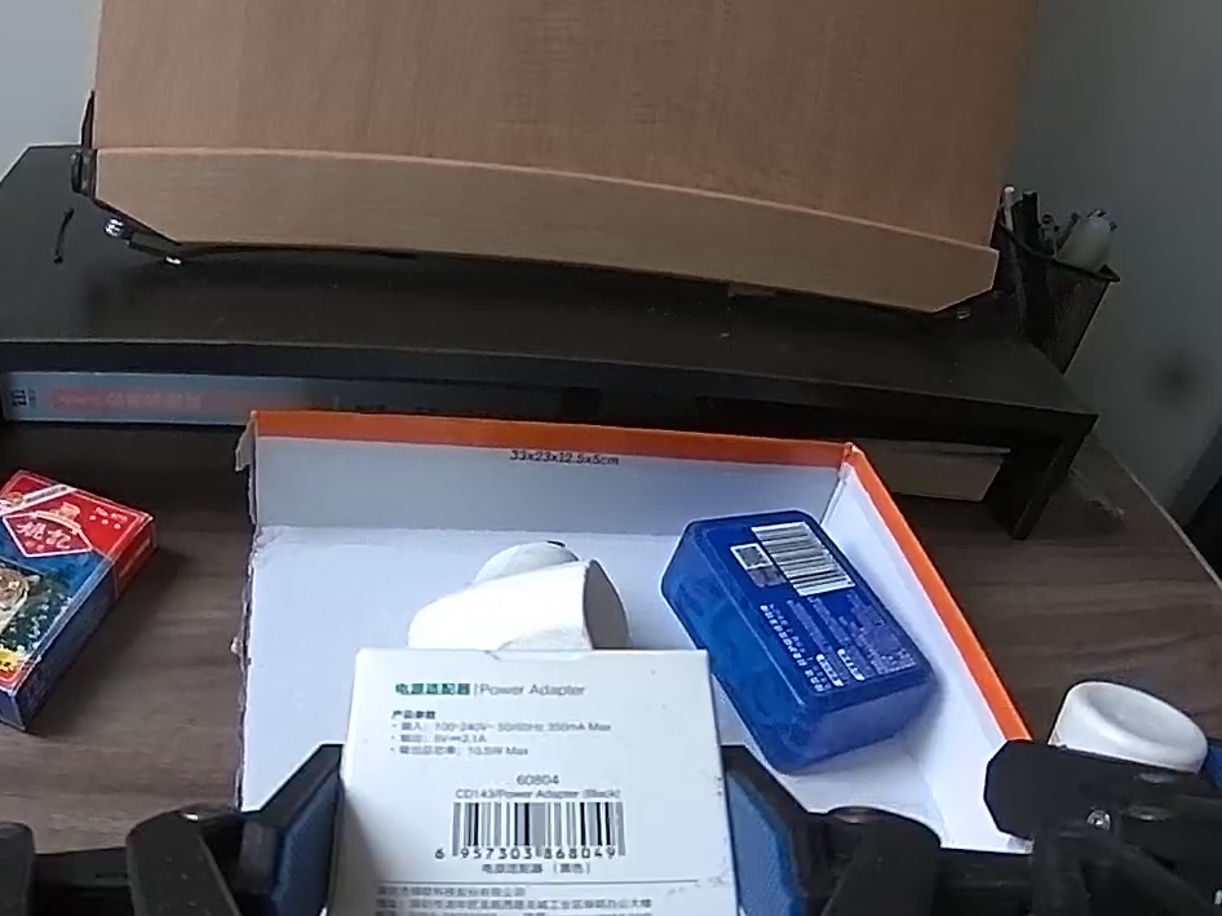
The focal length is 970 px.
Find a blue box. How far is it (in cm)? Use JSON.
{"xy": [798, 655], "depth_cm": 29.2}
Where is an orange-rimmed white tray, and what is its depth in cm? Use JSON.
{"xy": [941, 597], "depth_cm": 30.8}
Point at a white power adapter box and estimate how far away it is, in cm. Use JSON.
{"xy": [534, 830], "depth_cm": 13.1}
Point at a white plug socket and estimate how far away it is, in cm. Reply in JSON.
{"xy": [527, 603], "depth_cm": 25.7}
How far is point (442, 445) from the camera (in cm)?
33.2
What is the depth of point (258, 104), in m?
0.318
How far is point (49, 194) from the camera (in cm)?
36.1
